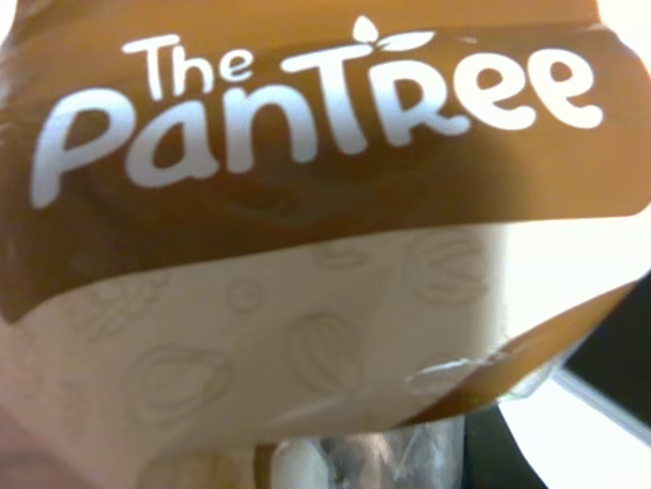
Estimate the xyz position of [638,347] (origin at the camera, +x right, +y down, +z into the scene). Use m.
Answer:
(0.416, 0.136, 0.559)

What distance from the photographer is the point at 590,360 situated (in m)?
0.574

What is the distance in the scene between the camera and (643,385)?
1.945ft

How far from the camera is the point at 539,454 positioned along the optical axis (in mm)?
612

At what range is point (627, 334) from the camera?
0.550 metres

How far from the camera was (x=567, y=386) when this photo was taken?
1.898 feet

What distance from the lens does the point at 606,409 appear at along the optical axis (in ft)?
1.972

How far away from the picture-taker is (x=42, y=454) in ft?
1.625

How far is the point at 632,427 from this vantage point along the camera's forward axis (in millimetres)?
617

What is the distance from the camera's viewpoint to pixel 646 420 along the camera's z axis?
0.622 meters
